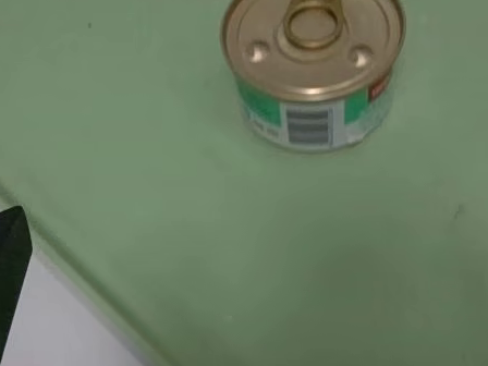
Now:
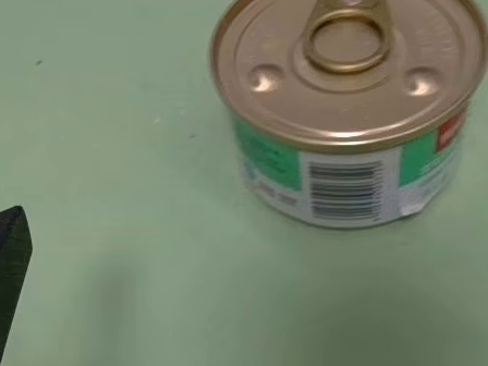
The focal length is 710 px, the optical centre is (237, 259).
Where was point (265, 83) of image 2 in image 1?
[257, 54]
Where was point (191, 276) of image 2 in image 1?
[207, 183]
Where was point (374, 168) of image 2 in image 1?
[328, 113]
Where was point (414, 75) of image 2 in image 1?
[356, 50]
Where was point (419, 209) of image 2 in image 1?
[360, 139]
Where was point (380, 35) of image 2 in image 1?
[335, 21]
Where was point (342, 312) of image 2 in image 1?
[307, 206]
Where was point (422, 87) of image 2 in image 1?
[360, 59]
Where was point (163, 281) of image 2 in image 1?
[189, 187]
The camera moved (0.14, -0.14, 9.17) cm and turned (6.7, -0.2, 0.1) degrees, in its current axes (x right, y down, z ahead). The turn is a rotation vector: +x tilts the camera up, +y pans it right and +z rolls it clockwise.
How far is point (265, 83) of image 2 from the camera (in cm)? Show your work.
Same point in image 1: (257, 54)
Lens distortion: small
Without the rotation = (257, 54) rotated by (-6.7, 0.2, -0.1) degrees = (259, 141)
Shift in y = 141 − 83 = 58 px
Pixels from centre = 141 − 259 = -118 px
Depth = (focal length × move down − pixels from centre × move ahead) ÷ shift = (710 × (-0.14) − (-118) × 9.17) ÷ 58 = (-99.4 − (-1082.06)) ÷ 58 = 982.66 ÷ 58 = 16.9 cm
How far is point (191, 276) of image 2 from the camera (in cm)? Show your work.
Same point in image 1: (207, 183)
Lens distortion: small
Without the rotation = (207, 183) rotated by (-6.7, 0.2, -0.1) degrees = (210, 266)
Shift in x = 210 − 191 = 19 px
Pixels from centre = 210 − 237 = -27 px
Depth = (focal length × move right − pixels from centre × move ahead) ÷ shift = (710 × 0.14 − (-27) × 9.17) ÷ 19 = (99.4 − (-247.59)) ÷ 19 = 346.99 ÷ 19 = 18.3 cm
